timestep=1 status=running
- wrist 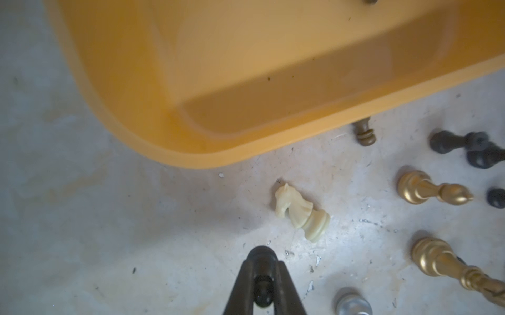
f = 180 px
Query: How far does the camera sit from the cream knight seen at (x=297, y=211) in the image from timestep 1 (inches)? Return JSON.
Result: {"result_in": 5.0}
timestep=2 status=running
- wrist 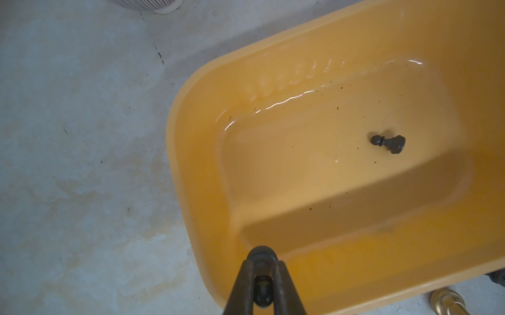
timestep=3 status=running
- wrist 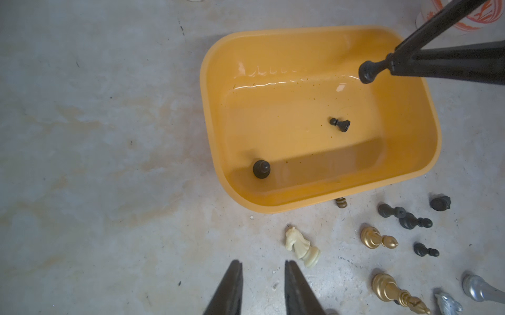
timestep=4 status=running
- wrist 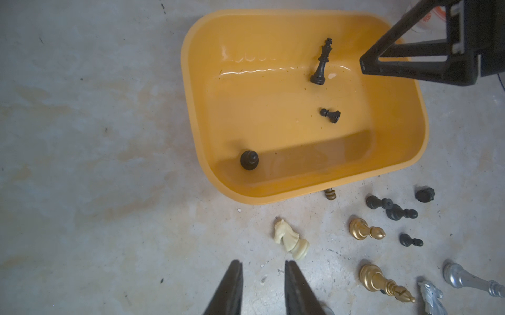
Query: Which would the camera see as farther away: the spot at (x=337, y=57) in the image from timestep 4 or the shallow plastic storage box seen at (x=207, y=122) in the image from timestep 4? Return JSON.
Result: {"result": "spot at (x=337, y=57) in the image from timestep 4"}
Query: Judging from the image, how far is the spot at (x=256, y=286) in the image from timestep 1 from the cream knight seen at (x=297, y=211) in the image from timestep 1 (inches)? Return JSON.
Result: {"result_in": 2.3}
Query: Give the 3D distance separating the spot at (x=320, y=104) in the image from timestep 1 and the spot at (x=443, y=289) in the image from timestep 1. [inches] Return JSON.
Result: {"result_in": 7.2}
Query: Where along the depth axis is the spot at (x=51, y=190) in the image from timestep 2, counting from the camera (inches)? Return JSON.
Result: {"result_in": 7.3}
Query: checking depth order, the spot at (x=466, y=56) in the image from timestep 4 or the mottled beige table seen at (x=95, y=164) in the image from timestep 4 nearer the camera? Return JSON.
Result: {"result": "spot at (x=466, y=56) in the image from timestep 4"}
